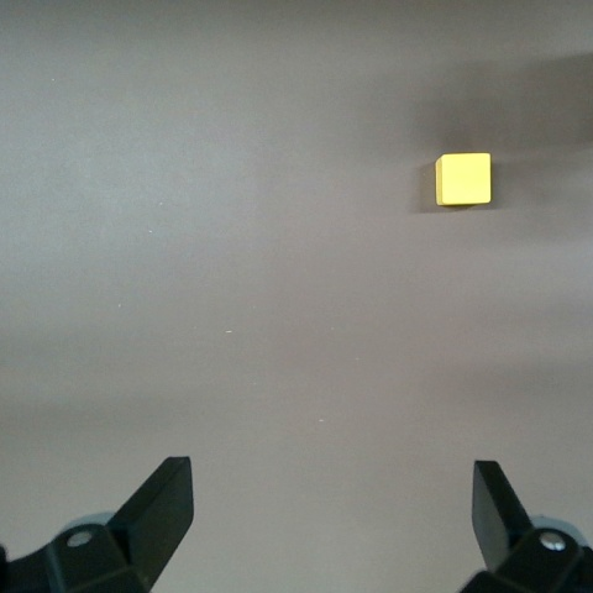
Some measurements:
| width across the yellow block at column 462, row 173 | 2.1 inches |
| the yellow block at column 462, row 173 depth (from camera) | 19.0 inches |
